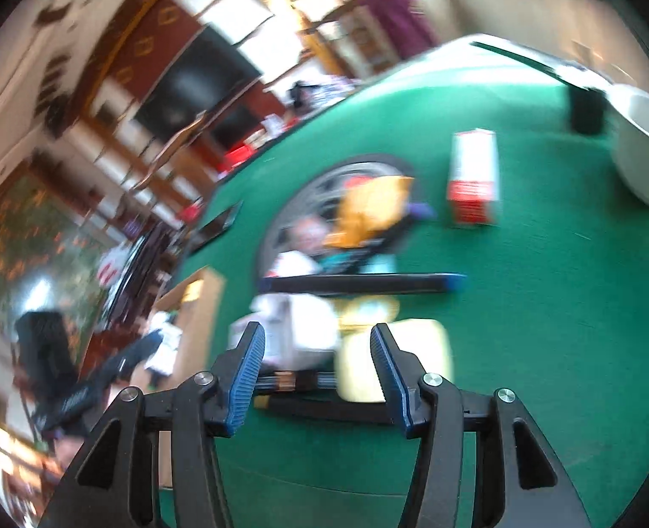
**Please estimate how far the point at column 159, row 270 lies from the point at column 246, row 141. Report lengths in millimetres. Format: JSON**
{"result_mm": 1374}

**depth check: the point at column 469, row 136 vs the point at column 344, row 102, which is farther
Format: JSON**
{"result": "point at column 344, row 102"}

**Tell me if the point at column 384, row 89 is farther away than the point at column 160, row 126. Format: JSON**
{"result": false}

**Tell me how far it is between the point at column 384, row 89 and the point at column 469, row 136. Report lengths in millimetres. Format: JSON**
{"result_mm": 335}

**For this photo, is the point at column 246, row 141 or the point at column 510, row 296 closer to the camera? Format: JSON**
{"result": "point at column 510, row 296"}

